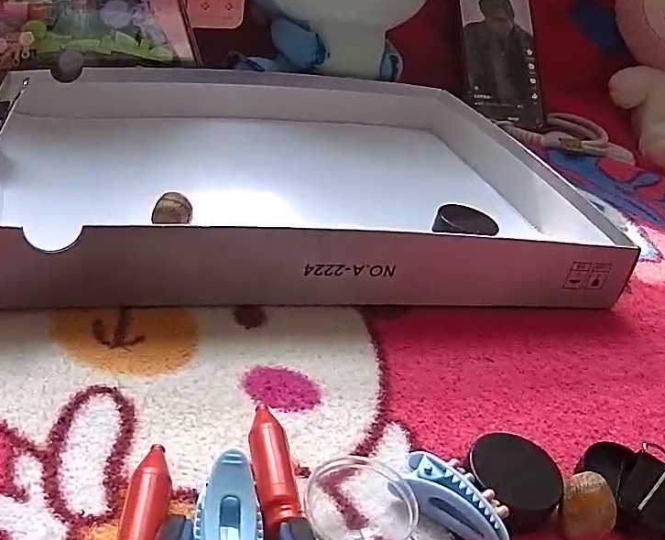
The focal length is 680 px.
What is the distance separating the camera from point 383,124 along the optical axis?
0.477 metres

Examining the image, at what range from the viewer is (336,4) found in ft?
1.437

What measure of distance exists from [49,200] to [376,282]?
15.4 centimetres

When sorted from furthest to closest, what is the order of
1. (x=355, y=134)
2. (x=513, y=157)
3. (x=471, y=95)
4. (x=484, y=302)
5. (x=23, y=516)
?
(x=471, y=95) > (x=355, y=134) > (x=513, y=157) > (x=484, y=302) > (x=23, y=516)

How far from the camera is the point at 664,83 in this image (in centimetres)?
57.4

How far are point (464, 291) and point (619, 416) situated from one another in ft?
0.270

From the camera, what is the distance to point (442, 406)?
0.759 ft

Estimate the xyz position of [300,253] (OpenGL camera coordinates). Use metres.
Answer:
(-0.011, 0.006, -0.248)

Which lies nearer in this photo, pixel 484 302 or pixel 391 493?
pixel 391 493

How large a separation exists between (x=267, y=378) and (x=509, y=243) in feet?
0.389

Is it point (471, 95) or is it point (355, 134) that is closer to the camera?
point (355, 134)

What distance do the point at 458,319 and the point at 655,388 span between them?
0.309 feet

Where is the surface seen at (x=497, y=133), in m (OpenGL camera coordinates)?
(0.106, 0.088, -0.422)

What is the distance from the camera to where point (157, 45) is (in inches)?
16.58

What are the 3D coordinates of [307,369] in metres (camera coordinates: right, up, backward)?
(-0.008, -0.034, -0.232)

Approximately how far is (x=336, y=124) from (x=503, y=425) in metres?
0.282

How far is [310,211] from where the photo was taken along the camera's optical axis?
0.334m

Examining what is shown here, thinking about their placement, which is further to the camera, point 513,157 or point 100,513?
point 513,157

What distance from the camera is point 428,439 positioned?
216mm

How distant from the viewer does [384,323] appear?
268 mm

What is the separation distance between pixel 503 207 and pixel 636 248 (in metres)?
0.105

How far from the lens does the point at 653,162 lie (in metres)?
0.564

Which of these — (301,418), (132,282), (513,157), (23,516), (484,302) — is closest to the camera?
(23,516)
